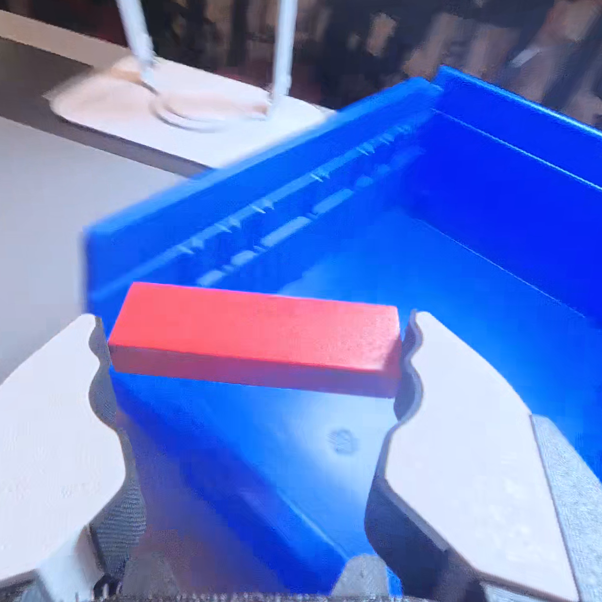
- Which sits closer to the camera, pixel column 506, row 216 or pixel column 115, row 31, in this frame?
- pixel column 506, row 216
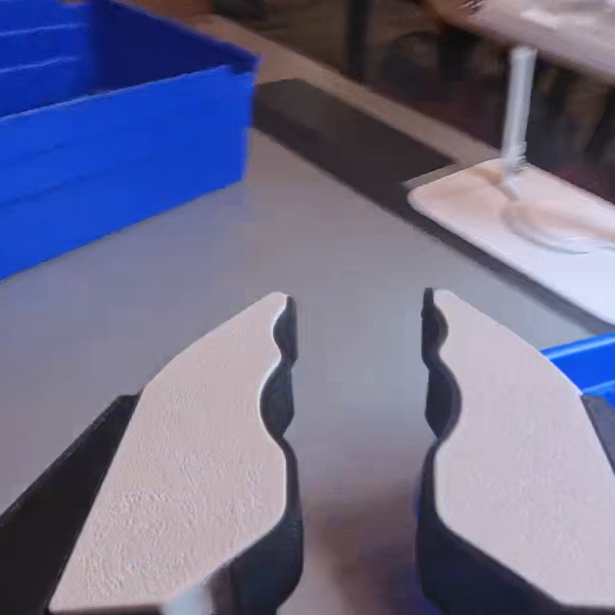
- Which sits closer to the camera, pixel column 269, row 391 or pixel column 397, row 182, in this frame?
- pixel column 269, row 391
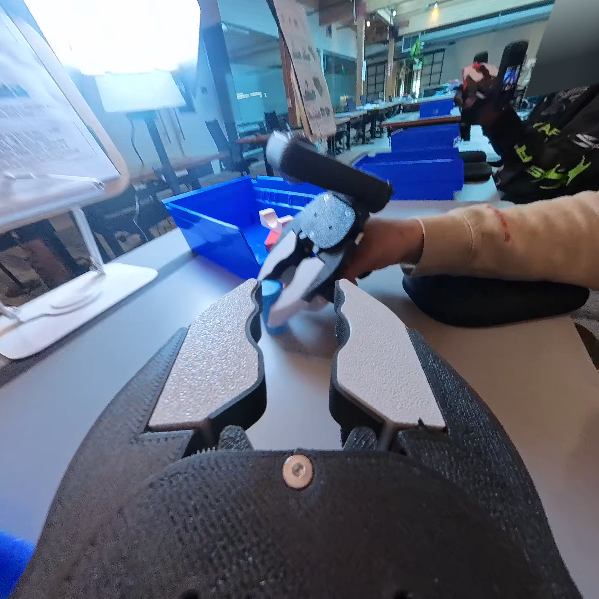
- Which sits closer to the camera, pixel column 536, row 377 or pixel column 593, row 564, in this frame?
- pixel column 593, row 564
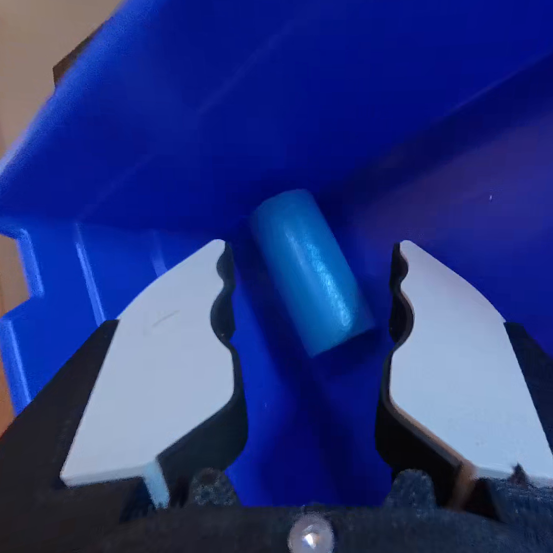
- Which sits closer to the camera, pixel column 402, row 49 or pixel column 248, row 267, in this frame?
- pixel column 402, row 49
